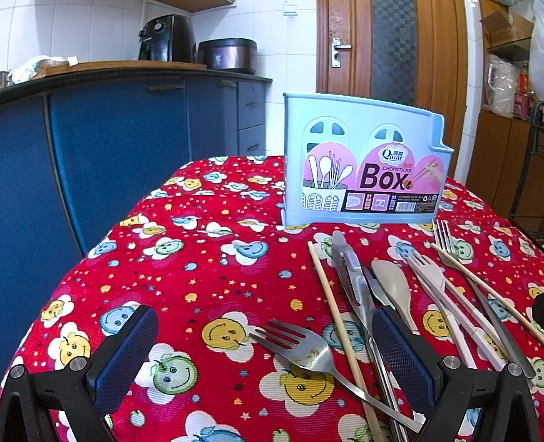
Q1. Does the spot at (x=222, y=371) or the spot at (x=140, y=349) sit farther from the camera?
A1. The spot at (x=222, y=371).

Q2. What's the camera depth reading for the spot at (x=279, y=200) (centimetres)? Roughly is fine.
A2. Approximately 34 cm.

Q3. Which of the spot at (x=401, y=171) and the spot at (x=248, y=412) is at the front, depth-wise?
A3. The spot at (x=248, y=412).

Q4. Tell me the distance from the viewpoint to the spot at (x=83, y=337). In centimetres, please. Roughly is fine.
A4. Approximately 12 cm.

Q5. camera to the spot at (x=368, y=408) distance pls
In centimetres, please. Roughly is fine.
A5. Approximately 10 cm.

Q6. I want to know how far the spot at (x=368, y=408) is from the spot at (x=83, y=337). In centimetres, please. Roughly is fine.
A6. Approximately 18 cm.

